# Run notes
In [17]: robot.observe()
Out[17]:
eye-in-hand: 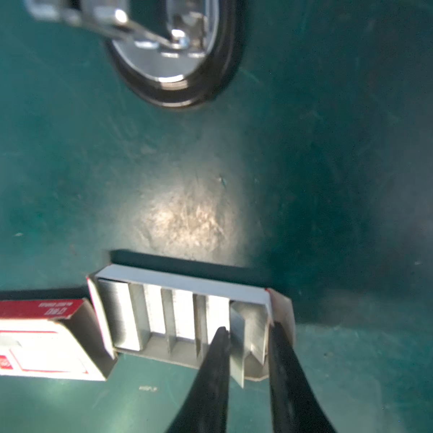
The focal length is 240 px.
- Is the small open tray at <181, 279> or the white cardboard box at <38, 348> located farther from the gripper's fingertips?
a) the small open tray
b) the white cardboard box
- b
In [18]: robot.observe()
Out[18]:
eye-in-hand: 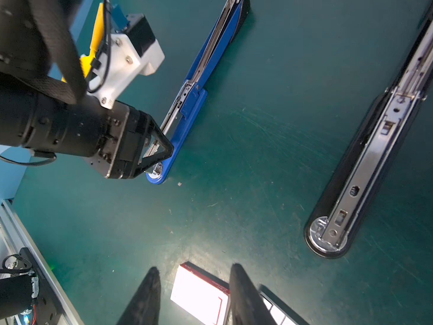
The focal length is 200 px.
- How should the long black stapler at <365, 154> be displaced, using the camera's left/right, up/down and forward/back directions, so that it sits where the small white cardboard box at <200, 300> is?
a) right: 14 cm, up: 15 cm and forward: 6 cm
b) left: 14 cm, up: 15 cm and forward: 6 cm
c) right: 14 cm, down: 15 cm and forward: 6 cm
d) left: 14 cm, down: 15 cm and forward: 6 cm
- d
